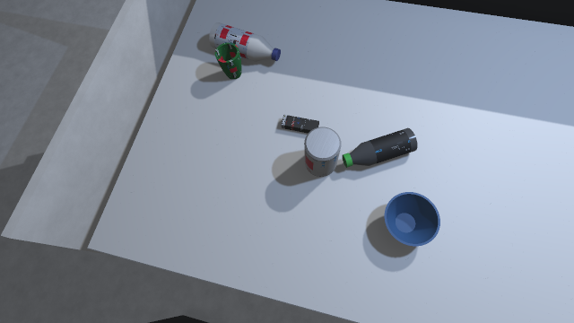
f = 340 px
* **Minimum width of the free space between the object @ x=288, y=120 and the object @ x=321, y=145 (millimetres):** 32
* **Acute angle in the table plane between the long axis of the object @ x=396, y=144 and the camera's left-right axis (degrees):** 18
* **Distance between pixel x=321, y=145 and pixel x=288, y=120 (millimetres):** 156
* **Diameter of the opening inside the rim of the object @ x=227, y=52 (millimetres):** 48
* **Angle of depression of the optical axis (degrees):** 69
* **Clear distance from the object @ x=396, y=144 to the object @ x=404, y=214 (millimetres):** 86
